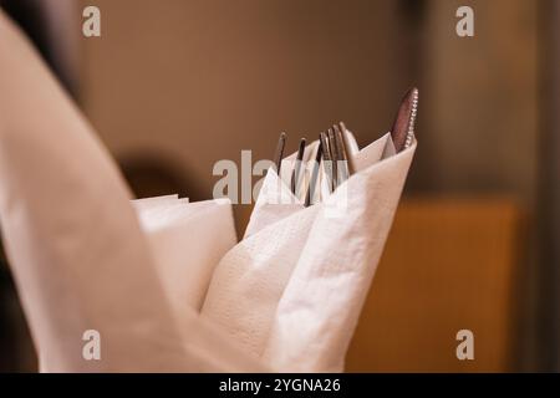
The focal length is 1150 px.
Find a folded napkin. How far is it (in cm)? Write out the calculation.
Location: (309, 264)
Opposite edges: (247, 348), (391, 139)
Size in the image = sqrt((391 - 247)^2 + (348 - 139)^2) = 254 px
Actual size: about 17.5 cm
Distance from the camera = focal length * actual size / size in the image = 1150 * 17.5 / 254 = 79.2 cm
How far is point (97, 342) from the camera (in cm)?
68.8
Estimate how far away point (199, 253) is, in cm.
84.9
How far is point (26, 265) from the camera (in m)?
0.657
